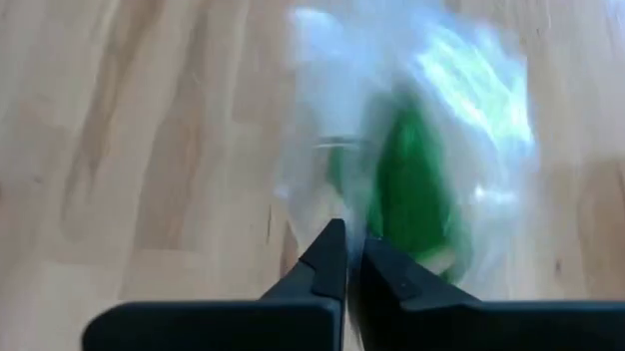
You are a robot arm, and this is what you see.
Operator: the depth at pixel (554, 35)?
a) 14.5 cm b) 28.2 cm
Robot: b
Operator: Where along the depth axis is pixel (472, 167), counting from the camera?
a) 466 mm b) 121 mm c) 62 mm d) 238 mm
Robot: d
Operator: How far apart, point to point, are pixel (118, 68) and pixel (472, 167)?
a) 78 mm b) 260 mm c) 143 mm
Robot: b
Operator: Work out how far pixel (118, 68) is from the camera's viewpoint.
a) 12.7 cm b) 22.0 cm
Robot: b
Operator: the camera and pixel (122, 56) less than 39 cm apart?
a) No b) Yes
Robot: b
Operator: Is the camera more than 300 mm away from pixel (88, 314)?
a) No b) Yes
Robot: a
